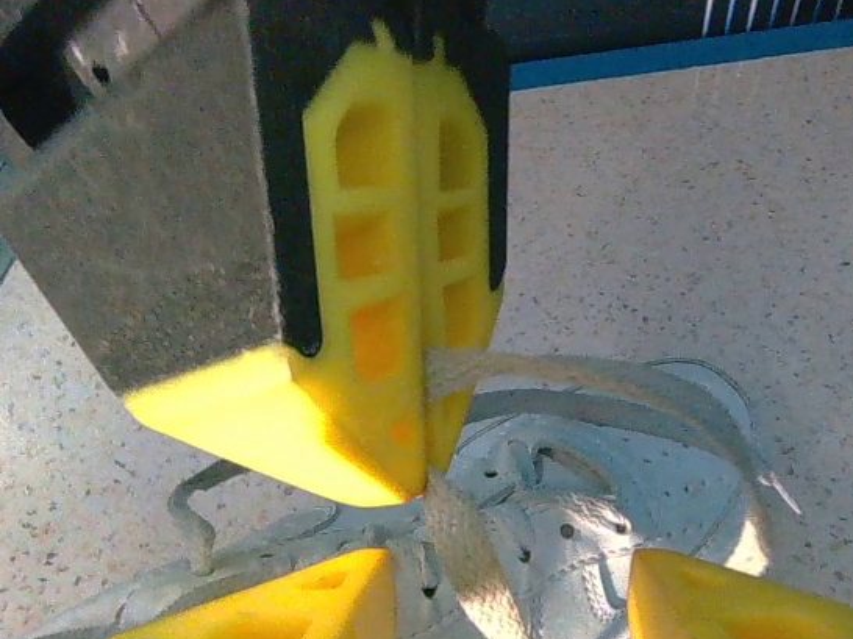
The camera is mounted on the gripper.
How far does the arm still need to advance before the fingertips are even with the shoe located at x=588, y=486? Reply in plain English.

Measured along the approach axis, the fingertips are short of the shoe located at x=588, y=486 by 2.5 inches.

How far is the shoe located at x=588, y=486 displaced sideways from the gripper fingers? Reply in plain English.

The side-to-side move that centers the gripper on the shoe located at x=588, y=486 is 0.8 inches to the right.

